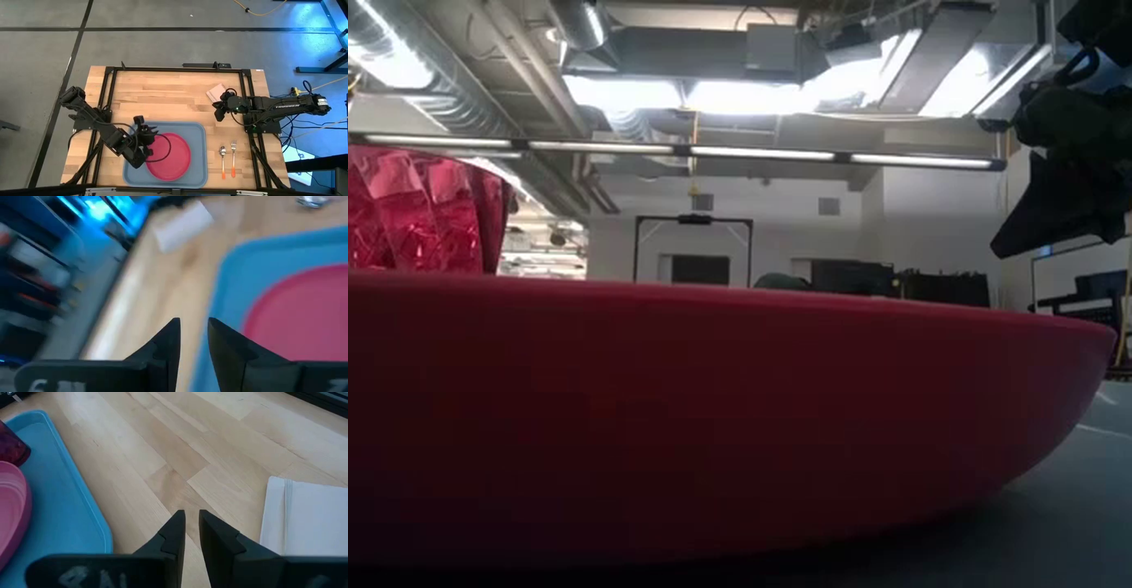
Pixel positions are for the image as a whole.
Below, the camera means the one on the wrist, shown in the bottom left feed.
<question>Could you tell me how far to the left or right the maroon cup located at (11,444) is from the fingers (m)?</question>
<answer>left by 0.316 metres</answer>
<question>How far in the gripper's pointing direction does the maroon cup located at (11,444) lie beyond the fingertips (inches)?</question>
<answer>9.4 inches</answer>
